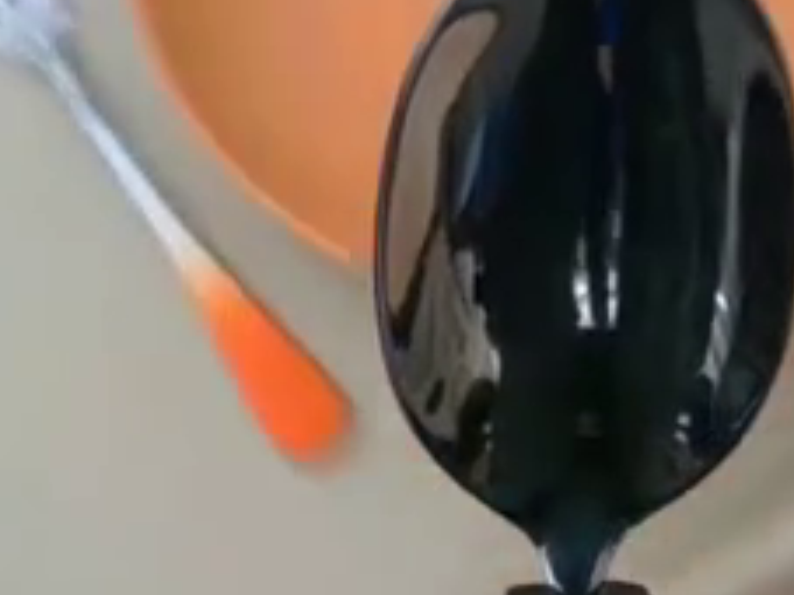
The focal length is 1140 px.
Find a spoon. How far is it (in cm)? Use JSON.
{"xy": [589, 204], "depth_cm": 10.1}
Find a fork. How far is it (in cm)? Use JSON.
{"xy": [99, 117], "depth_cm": 32.0}
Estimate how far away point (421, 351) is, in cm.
10.9
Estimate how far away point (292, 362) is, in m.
0.297
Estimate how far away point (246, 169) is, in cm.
27.5
